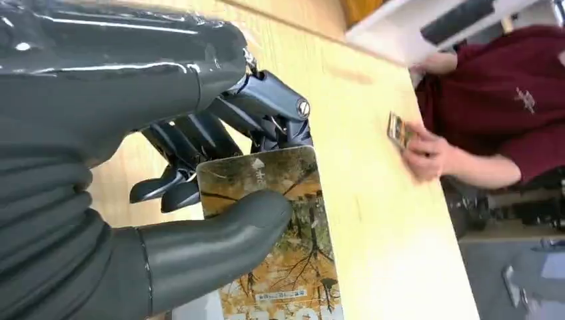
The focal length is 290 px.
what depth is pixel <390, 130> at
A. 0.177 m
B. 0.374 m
B
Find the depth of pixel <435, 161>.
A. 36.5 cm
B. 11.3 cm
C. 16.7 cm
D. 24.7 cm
A
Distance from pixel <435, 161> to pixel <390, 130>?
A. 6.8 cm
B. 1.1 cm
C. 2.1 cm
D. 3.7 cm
A
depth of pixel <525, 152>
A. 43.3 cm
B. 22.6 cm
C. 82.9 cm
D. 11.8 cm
A
